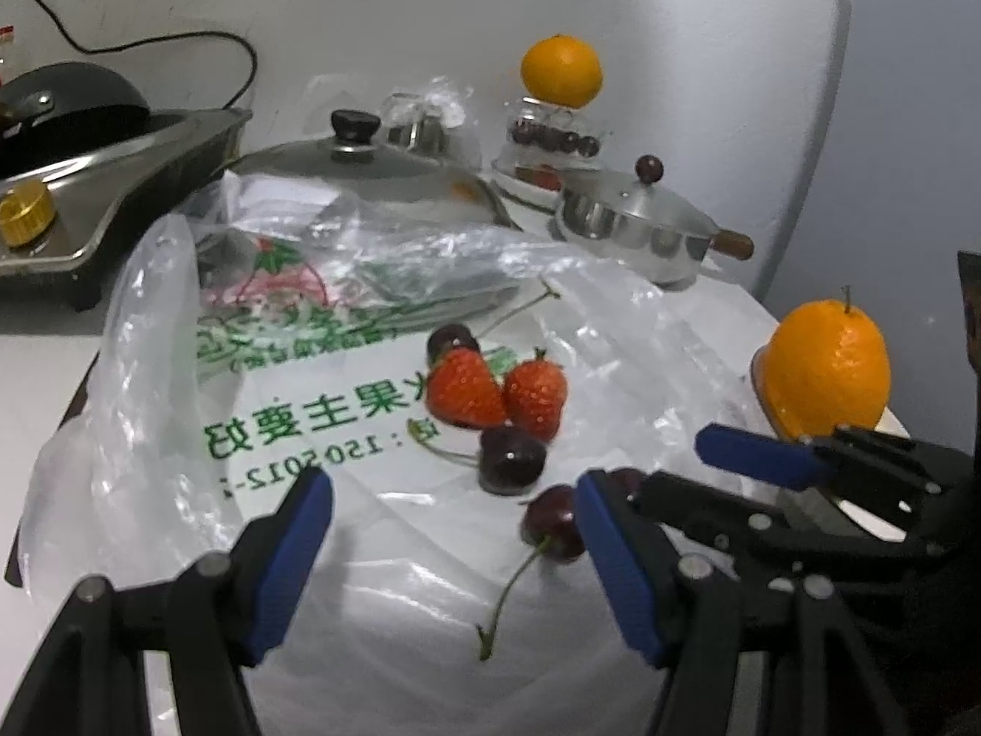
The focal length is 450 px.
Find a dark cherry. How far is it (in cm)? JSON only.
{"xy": [512, 460], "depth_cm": 17.3}
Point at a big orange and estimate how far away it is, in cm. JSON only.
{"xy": [561, 66], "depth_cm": 40.0}
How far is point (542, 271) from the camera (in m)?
0.23
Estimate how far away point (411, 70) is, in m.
0.51
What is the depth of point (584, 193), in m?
0.36
